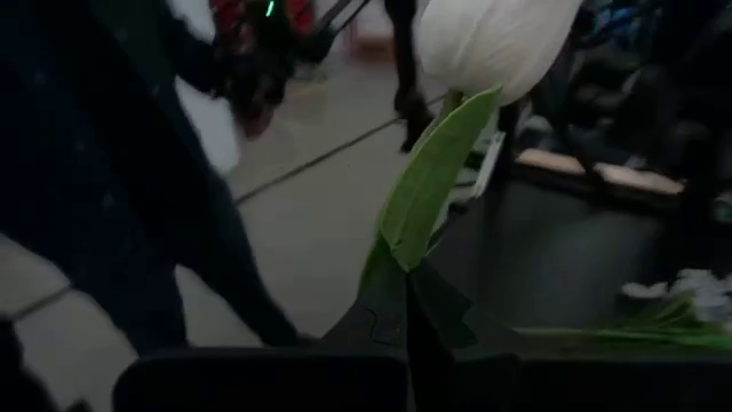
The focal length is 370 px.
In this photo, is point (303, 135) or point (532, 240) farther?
point (303, 135)

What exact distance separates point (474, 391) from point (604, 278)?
630mm

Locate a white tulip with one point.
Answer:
(492, 41)

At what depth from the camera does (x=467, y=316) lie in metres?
0.068

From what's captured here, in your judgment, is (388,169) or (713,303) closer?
(713,303)

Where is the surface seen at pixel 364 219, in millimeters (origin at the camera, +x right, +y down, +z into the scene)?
(-30, 74, 2352)

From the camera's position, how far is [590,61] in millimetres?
310

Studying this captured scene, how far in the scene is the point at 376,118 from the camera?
12.200 ft

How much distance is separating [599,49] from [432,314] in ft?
1.102

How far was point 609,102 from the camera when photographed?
31.5 centimetres

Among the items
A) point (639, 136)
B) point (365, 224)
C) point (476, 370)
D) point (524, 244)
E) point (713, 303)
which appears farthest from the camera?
point (365, 224)

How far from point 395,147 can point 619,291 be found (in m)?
2.713

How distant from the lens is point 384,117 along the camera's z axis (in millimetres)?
3731

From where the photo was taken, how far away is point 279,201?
2.593 m

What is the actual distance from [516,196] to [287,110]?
3708 mm

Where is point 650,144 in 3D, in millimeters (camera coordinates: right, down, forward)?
(220, -49, 288)

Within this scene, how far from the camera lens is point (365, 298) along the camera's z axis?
76 millimetres

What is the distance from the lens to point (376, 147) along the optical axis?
126.19 inches
